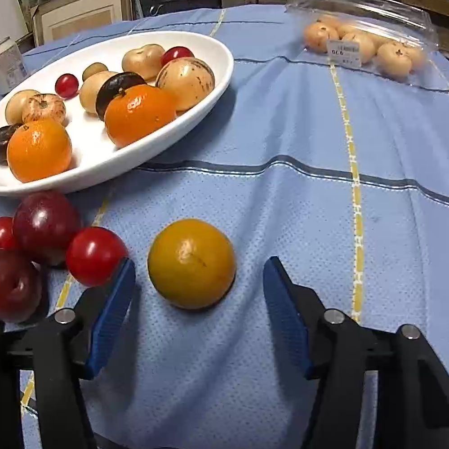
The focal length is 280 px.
1. With the yellow-orange fruit at <192, 264> as reference, answer right or left: where is the white dish at <94, 168> in the image? Return JSON.
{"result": "left"}
2. Is the width of the yellow-orange fruit at <192, 264> small enough for fingers that open to 92 millimeters? Return JSON.
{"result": true}
3. Which way in the image, up or down, should the robot move the yellow-orange fruit at <192, 264> to put it at the white dish at <94, 168>? Return JSON.
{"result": "up"}
